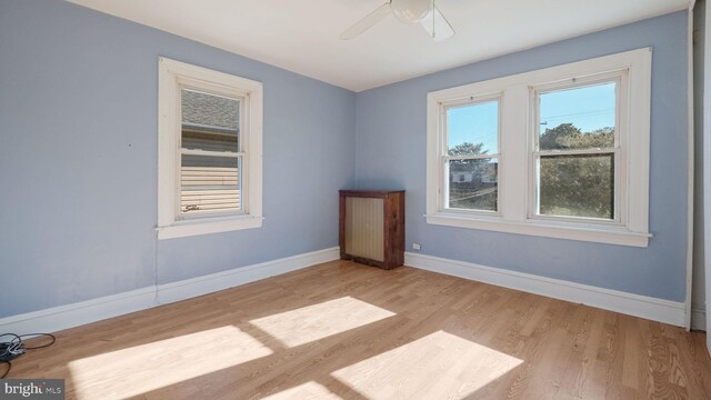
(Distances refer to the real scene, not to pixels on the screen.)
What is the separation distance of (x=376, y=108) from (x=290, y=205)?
184 cm

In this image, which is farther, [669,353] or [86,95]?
[86,95]

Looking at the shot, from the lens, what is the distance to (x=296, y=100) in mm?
3930

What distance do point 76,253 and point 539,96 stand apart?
436 cm

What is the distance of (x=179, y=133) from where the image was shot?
9.91 feet

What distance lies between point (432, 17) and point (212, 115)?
2.34m

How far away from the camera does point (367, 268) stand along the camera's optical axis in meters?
4.09

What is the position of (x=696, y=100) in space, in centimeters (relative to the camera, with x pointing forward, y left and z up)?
(237, -257, 75)

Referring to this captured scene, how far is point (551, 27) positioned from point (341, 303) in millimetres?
3047

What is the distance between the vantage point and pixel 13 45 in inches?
85.1

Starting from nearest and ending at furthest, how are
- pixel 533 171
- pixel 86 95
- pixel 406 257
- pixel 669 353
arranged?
pixel 669 353 < pixel 86 95 < pixel 533 171 < pixel 406 257

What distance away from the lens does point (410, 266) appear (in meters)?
4.14

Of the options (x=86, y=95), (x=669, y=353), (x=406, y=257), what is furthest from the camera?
(x=406, y=257)

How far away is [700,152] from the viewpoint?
7.61 feet

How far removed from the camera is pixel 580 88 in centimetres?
295

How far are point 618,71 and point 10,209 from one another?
4.83m

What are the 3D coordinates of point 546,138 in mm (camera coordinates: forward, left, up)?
(3150, -1911, 619)

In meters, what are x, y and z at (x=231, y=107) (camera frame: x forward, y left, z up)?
(3.44, 1.36, 1.02)

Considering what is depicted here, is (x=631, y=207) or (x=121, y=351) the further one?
(x=631, y=207)

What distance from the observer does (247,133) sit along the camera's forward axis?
11.5 feet

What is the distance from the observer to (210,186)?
3.28 metres

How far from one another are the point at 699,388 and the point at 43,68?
4603 millimetres

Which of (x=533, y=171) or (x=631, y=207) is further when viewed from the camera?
(x=533, y=171)
